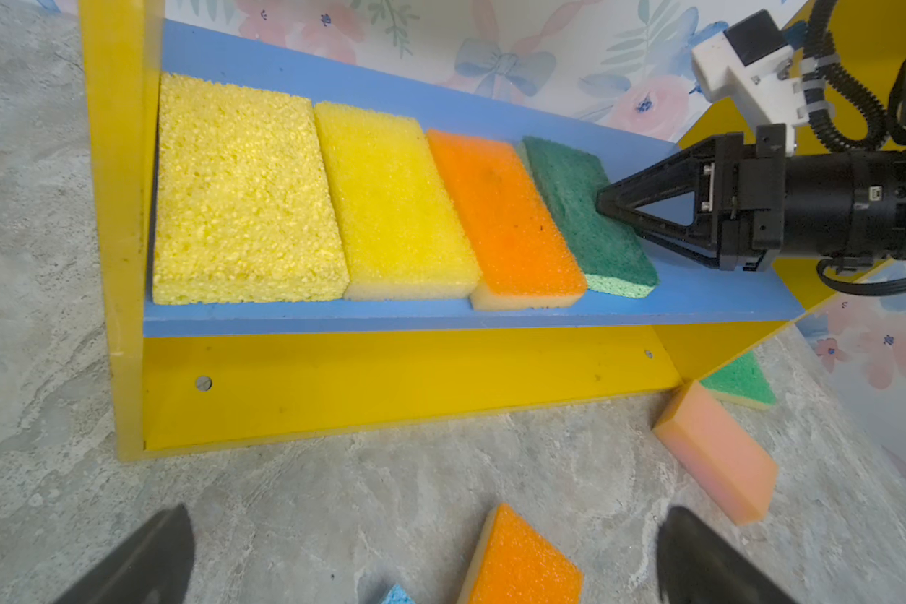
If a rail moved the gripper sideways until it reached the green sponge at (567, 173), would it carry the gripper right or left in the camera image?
right
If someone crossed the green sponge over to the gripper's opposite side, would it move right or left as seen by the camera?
left
